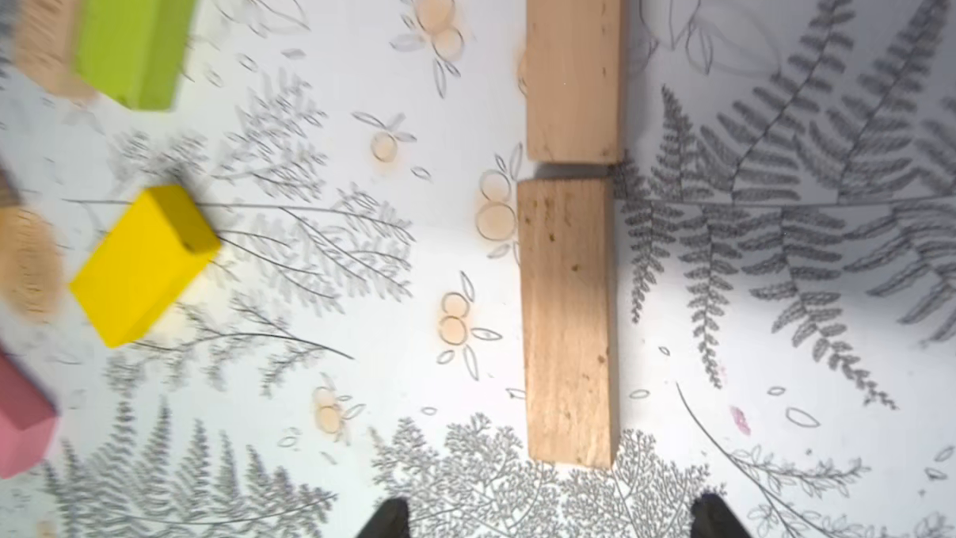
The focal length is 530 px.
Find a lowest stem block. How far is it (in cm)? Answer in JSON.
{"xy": [569, 321], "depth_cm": 14.5}
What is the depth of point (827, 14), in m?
0.131
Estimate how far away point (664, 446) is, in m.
0.158
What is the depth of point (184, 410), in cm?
21.1
